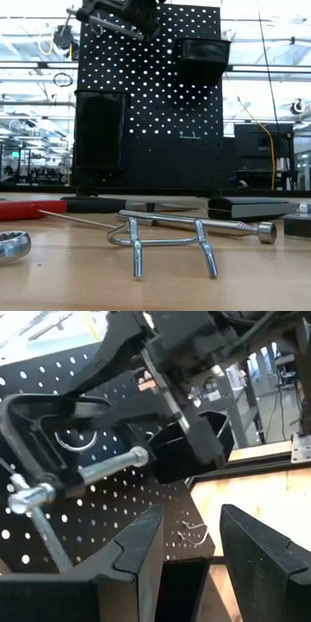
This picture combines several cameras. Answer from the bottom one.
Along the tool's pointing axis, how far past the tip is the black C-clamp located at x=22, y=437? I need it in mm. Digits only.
59
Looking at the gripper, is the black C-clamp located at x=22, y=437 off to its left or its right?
left
